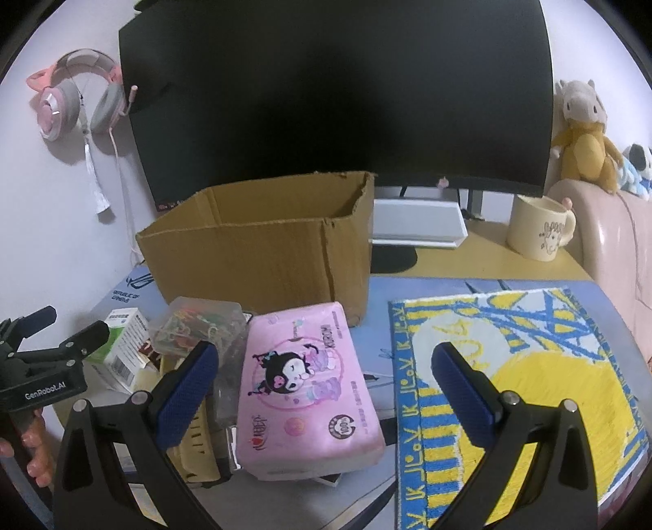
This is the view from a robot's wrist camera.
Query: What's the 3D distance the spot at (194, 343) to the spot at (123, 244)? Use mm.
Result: roughly 400 millimeters
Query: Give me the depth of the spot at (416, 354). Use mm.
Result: roughly 184 millimeters
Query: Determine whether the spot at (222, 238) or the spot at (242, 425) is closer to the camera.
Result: the spot at (242, 425)
